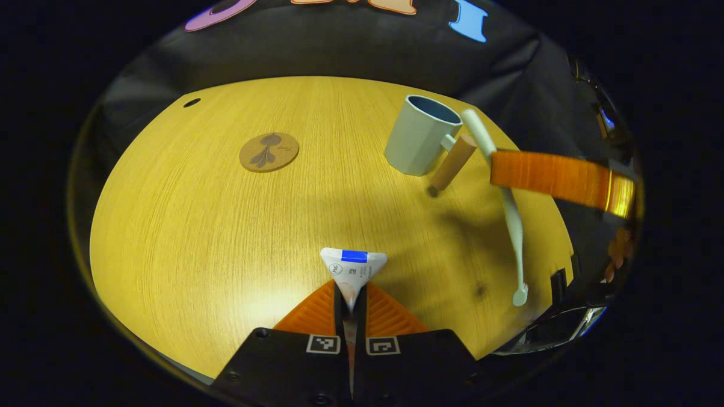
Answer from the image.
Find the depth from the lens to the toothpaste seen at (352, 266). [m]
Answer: 0.122 metres
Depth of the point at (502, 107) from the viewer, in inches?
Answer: 23.6 inches
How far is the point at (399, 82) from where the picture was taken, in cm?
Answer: 52.6 centimetres
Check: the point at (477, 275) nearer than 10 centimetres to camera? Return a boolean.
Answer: False
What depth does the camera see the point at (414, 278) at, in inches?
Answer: 7.1 inches
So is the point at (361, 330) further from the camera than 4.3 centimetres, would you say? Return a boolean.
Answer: True
